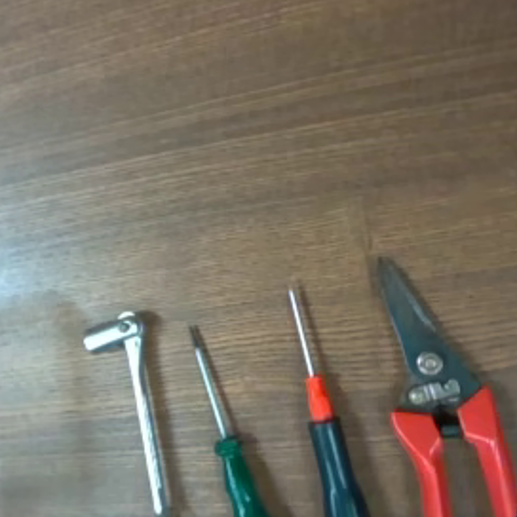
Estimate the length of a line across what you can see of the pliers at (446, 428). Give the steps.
Actual size ≈ 4.8 cm
Edges: (400, 439), (498, 416)
Size in the image = √((498 − 400)² + (439 − 416)²) = 101 px
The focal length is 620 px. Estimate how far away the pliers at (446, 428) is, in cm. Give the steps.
Distance = focal length × actual size ÷ size in the image = 620 × 4.8 ÷ 101 = 29.5 cm
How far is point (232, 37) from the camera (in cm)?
36.1
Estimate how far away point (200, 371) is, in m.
0.351
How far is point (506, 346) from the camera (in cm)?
31.2
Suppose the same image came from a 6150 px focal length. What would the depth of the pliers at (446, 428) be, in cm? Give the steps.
Distance = focal length × actual size ÷ size in the image = 6150 × 4.8 ÷ 101 = 292.3 cm
